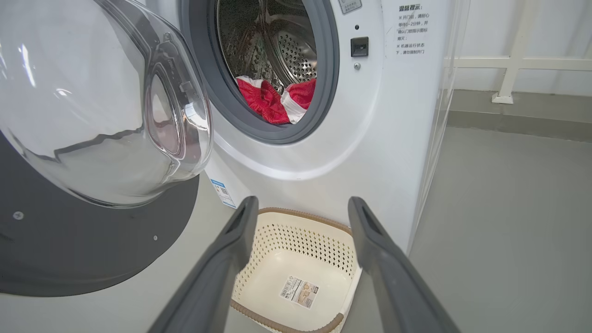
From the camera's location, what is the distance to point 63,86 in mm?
191

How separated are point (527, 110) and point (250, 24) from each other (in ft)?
3.275

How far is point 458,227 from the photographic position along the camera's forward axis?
55.2cm

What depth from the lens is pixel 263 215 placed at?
0.533 m

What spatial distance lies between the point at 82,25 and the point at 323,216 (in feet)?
1.536

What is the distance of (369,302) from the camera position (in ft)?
1.469

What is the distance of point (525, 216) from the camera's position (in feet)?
1.768

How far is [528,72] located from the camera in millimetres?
814

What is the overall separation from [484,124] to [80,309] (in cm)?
140.9

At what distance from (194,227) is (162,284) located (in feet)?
0.622

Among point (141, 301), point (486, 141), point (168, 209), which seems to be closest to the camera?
point (168, 209)

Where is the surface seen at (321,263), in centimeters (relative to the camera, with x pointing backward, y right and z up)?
(-53.7, 6.5, -23.0)

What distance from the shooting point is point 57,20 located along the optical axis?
0.629ft

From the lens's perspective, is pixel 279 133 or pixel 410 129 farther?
pixel 279 133

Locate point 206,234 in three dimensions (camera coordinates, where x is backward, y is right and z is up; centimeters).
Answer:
(-69.5, -26.8, -20.9)

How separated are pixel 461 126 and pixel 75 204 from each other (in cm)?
111.4

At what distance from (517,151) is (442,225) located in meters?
0.458

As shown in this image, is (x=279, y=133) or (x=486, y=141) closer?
(x=279, y=133)

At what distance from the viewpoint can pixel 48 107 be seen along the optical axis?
18.4cm

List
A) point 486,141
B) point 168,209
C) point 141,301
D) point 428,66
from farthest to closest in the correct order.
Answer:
1. point 486,141
2. point 141,301
3. point 168,209
4. point 428,66

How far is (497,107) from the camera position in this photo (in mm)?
824

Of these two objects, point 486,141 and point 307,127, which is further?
point 486,141

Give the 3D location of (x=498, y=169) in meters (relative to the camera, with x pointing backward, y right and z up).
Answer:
(-0.684, 0.635, -0.007)
